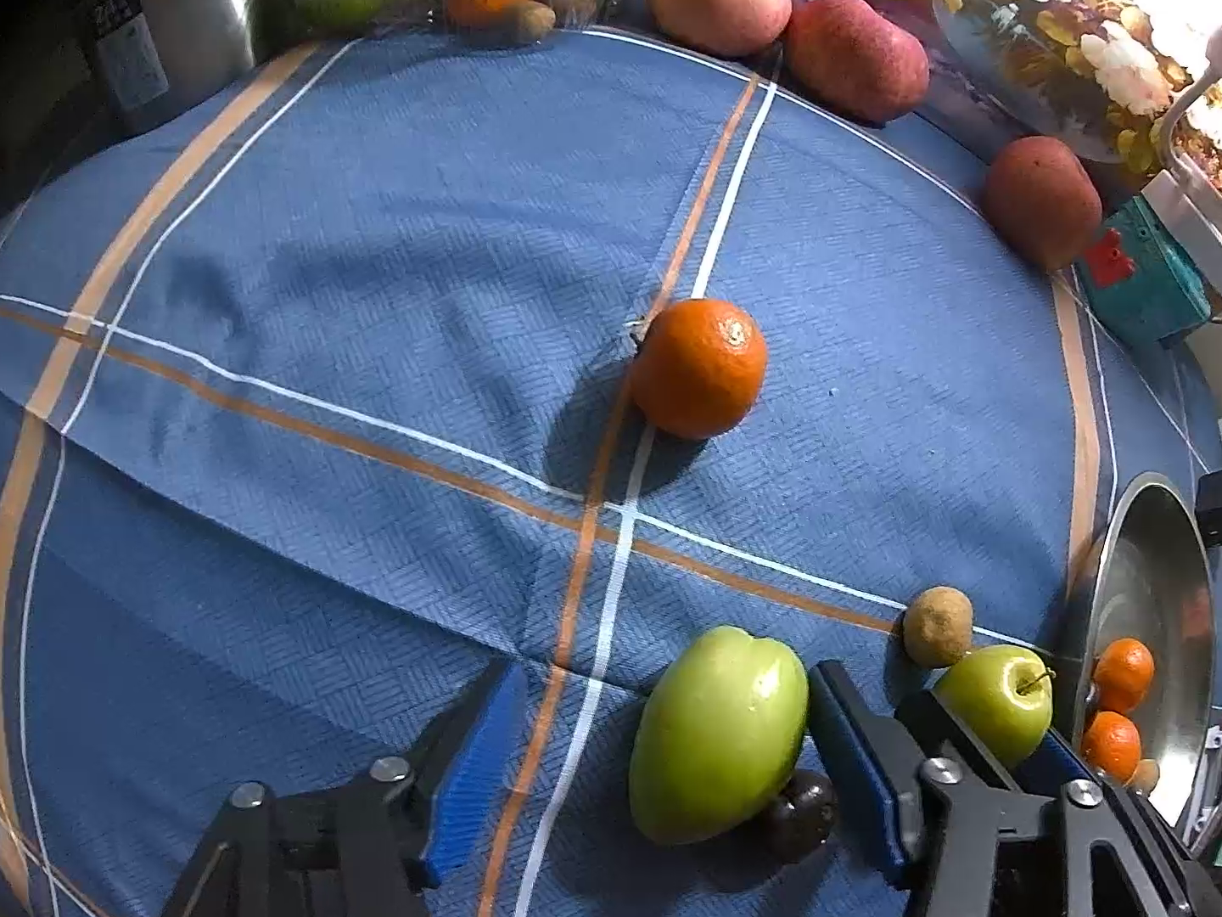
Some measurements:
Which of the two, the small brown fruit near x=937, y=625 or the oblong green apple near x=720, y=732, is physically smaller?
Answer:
The small brown fruit.
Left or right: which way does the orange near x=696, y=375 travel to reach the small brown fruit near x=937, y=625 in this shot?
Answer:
Right.
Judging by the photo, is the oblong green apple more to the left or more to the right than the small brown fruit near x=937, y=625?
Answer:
Left.
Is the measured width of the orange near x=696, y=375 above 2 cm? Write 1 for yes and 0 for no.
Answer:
1
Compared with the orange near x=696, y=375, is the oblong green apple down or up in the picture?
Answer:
Down.
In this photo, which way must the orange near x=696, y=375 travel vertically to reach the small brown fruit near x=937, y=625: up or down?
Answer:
Down.
